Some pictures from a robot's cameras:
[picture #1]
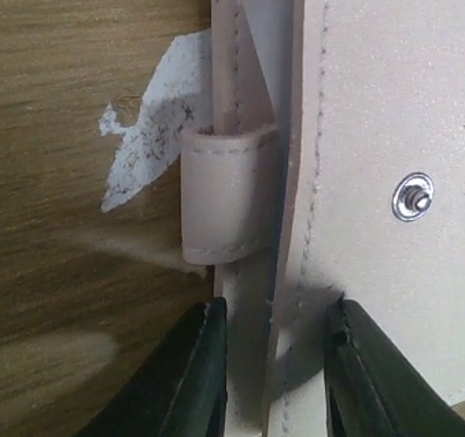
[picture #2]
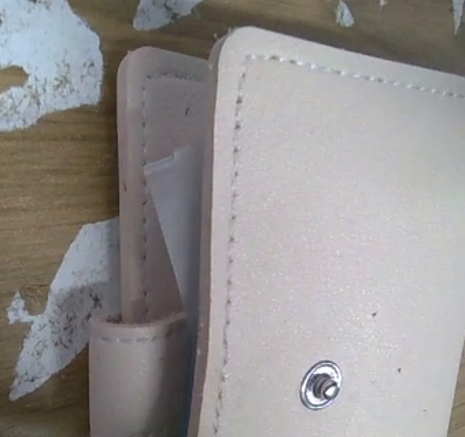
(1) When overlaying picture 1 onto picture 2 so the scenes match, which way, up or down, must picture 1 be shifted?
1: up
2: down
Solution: 2
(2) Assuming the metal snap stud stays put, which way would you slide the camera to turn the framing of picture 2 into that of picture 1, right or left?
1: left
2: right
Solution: 1
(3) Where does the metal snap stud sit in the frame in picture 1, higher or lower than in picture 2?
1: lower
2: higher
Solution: 2
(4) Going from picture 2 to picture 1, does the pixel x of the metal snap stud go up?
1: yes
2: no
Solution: 1
